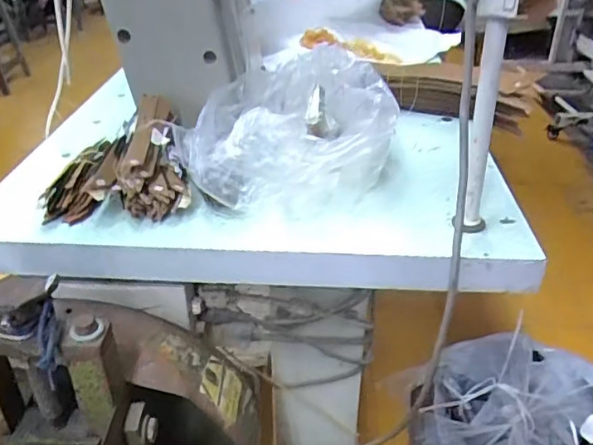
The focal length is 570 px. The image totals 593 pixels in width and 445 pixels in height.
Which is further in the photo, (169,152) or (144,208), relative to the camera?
(169,152)

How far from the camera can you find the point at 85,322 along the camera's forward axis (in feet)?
1.308

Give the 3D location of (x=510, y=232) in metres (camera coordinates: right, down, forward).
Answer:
(0.194, 0.009, 0.517)

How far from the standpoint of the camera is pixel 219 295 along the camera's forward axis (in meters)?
0.578

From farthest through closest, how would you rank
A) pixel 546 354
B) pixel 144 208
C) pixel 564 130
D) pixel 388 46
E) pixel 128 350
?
1. pixel 564 130
2. pixel 388 46
3. pixel 546 354
4. pixel 144 208
5. pixel 128 350

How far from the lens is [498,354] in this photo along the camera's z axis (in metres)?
1.122

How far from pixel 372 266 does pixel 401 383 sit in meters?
0.708

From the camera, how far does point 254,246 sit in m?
0.554

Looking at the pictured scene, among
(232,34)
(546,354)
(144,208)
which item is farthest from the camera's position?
(546,354)

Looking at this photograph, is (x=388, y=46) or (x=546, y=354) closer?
(x=546, y=354)

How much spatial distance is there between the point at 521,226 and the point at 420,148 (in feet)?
0.609

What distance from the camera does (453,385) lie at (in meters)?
1.082

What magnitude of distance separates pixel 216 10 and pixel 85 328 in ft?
1.309

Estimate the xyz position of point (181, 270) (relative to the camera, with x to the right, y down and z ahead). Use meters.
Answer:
(-0.103, 0.042, 0.503)

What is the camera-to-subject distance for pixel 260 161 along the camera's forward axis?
0.476 m

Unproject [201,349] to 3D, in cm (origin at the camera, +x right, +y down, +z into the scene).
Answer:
(-8.7, 11.6, 51.7)

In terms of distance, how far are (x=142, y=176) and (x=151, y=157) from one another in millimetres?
38

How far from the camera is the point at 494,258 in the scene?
1.585 feet

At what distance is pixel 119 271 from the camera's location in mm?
508

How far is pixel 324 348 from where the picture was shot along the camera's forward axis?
673 millimetres

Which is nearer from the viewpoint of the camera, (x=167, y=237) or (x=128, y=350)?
(x=128, y=350)

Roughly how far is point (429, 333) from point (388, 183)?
992 millimetres

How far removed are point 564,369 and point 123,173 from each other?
0.902 meters
